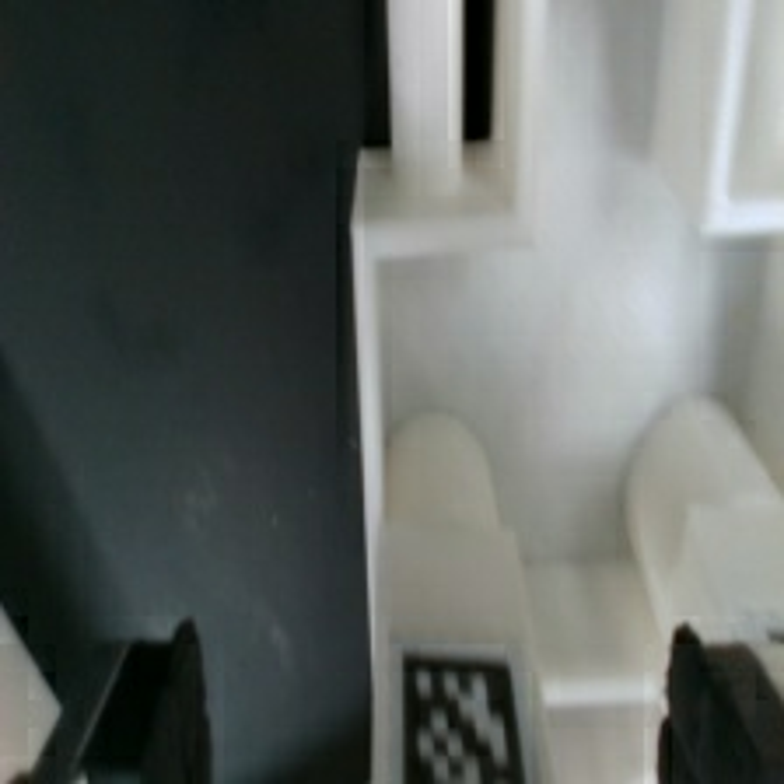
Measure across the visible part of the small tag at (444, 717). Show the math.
Real size ≈ 2.0 cm
Edge pixels: (404, 717), (516, 717)
Size in pixels = 516 - 404 = 112 px
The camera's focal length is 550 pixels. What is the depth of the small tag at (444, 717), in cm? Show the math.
Depth = focal length · real size / size in pixels = 550 · 2.0 / 112 = 9.8 cm
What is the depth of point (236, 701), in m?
0.176
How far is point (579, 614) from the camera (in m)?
0.146
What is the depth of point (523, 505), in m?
0.152
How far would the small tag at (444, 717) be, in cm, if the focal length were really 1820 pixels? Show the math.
Depth = focal length · real size / size in pixels = 1820 · 2.0 / 112 = 32.5 cm
